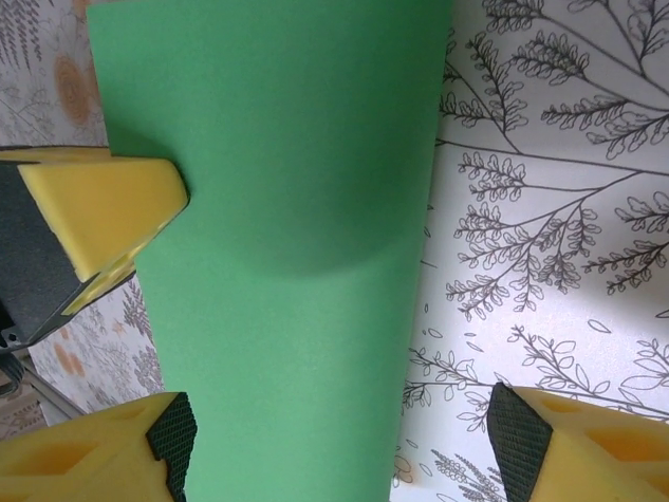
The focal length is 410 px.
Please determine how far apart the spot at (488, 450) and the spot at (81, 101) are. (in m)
0.280 metres
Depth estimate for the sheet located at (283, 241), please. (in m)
0.121 metres
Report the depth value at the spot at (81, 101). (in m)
0.246 metres
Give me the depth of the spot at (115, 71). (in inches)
5.0 inches
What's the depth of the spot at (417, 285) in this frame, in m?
0.142 metres
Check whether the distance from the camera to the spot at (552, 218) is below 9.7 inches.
yes
